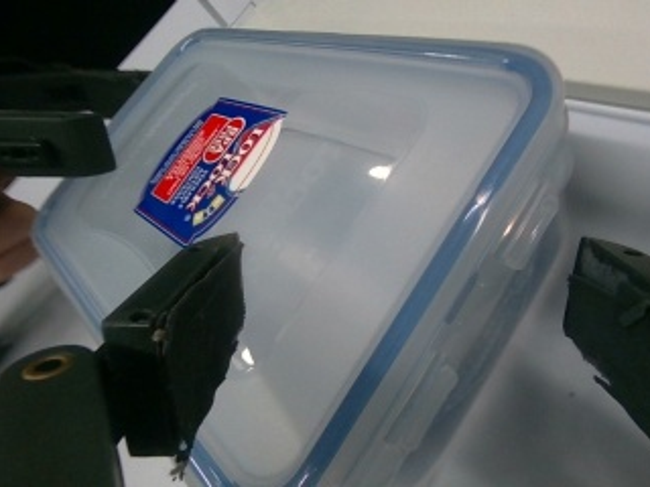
Along the optical axis, the surface at (139, 185) lies beyond the surface at (328, 53) by 2.3 centimetres.
